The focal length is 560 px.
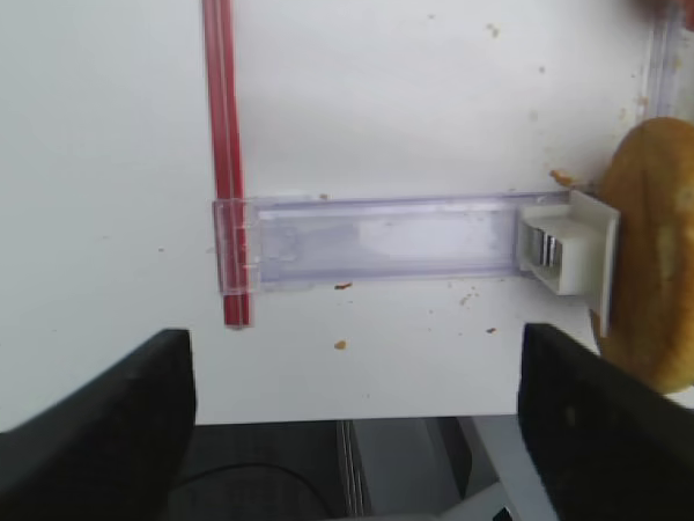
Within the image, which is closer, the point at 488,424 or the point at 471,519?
the point at 471,519

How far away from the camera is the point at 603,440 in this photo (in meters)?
0.086

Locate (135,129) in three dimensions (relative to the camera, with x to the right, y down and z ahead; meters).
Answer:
(-0.081, -0.050, 0.217)

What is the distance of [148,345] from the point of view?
10.9cm

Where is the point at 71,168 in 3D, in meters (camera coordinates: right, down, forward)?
(-0.107, -0.036, 0.221)

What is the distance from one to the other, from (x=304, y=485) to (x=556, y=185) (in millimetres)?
1053

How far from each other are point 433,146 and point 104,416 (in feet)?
0.550

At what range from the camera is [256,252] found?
0.766 feet

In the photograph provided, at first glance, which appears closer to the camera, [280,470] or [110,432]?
[110,432]

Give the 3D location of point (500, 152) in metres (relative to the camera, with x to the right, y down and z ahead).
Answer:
(0.061, -0.043, 0.222)

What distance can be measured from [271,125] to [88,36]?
72mm

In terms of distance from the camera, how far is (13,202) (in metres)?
0.225

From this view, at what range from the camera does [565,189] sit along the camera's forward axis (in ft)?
0.747

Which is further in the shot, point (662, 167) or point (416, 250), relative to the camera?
point (416, 250)

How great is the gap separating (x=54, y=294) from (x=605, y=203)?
218 mm

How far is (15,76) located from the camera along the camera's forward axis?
0.210 metres

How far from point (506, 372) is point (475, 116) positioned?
11.4 centimetres

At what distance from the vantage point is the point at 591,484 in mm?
91

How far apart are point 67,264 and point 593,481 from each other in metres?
0.212

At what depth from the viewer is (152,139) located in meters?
0.218

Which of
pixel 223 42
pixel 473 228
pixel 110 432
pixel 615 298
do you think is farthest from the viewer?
pixel 473 228

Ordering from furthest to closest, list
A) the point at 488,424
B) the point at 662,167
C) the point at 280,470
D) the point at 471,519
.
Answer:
the point at 280,470
the point at 488,424
the point at 471,519
the point at 662,167

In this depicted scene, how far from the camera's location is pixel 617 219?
0.180 metres
